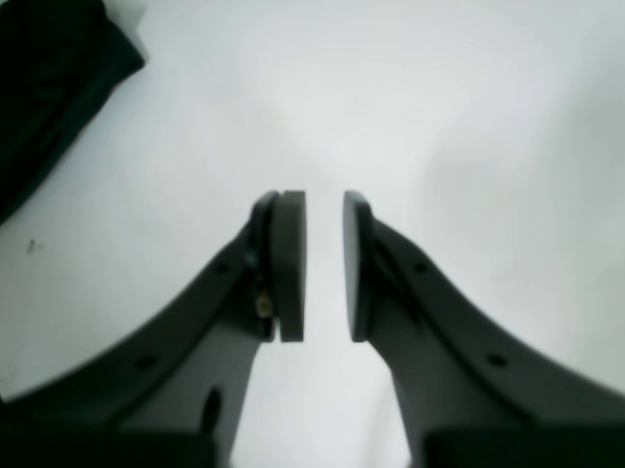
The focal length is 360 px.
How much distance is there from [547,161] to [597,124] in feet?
0.135

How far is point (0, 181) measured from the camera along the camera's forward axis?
34.5cm

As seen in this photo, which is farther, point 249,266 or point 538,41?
point 538,41

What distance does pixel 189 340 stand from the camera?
0.063 metres

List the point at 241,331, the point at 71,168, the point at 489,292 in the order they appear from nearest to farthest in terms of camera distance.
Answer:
the point at 241,331, the point at 489,292, the point at 71,168

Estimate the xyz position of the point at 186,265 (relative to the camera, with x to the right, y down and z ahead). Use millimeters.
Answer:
(-100, 25, 287)

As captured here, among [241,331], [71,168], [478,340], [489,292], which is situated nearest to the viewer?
[478,340]

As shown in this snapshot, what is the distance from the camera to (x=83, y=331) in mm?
298

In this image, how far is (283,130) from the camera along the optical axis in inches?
11.57

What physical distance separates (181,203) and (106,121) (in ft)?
0.422

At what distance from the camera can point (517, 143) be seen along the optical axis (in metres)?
0.243

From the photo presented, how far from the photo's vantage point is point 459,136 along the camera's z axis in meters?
0.255

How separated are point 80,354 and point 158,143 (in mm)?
189

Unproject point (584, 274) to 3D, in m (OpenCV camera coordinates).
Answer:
(0.168, 0.025, 0.214)

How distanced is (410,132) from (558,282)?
14.1 centimetres

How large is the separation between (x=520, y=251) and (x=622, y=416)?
20.5 cm

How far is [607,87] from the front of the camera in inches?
9.32

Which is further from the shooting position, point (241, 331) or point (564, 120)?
point (564, 120)

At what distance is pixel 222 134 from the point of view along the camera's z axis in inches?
12.15

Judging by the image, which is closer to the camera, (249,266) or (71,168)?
(249,266)

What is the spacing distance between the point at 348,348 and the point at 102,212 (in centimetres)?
24.6

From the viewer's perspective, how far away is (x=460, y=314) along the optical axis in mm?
68

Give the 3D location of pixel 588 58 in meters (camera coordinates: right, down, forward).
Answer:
(0.195, -0.124, 0.244)
